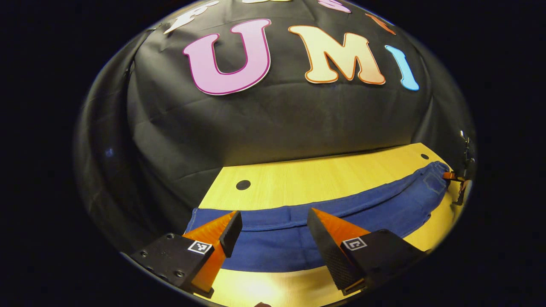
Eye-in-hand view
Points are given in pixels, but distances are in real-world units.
**Can you estimate how far the spot at (x=189, y=80) is from the spot at (x=302, y=179)?**
Straight line: 55.2 centimetres.

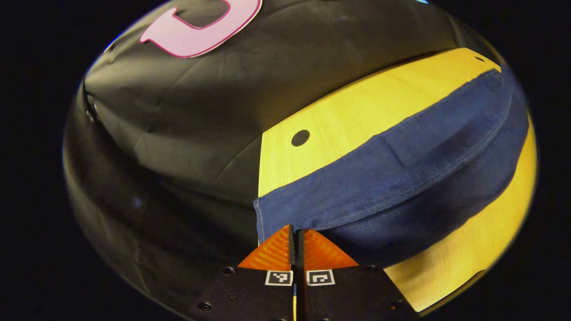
**Can you estimate how far the spot at (x=341, y=130) is from the spot at (x=231, y=88)?**
Straight line: 33.4 centimetres.

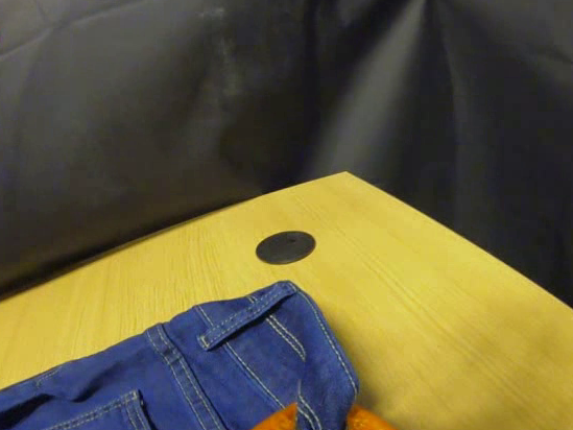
**Can you estimate how far the spot at (x=408, y=108) is from the spot at (x=44, y=186)?**
Straight line: 50.5 centimetres.

